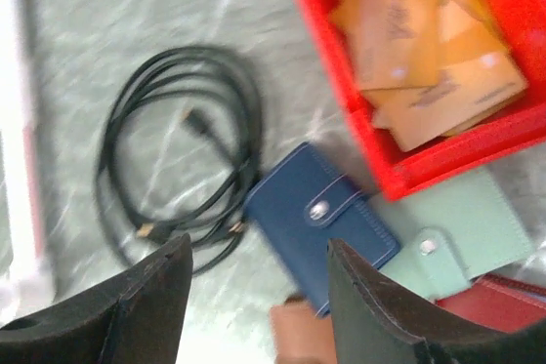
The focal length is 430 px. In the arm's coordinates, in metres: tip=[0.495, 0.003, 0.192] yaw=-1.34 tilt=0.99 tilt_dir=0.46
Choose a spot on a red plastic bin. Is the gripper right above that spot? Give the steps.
Red plastic bin: at (540, 23)
Going straight down, the gripper lands at: (346, 236)
Error right in the picture ≈ 0.119 m
Error up in the picture ≈ 0.116 m
Picture right, in the arm's axes = (cos(yaw), sin(yaw)) = (cos(-1.34), sin(-1.34)) = (0.229, -0.973)
Picture up, in the arm's axes = (-sin(yaw), cos(yaw)) = (0.973, 0.229)
Move = error right * picture right + error up * picture up = 0.119 * (0.229, -0.973) + 0.116 * (0.973, 0.229) = (0.140, -0.089) m
New position = tip + move = (0.495, 0.003) + (0.140, -0.089) = (0.635, -0.086) m
Length of the move = sqrt(0.140^2 + (-0.089)^2) = 0.166 m
Lined up (within 0.02 m)? 0.166 >= 0.02, so no
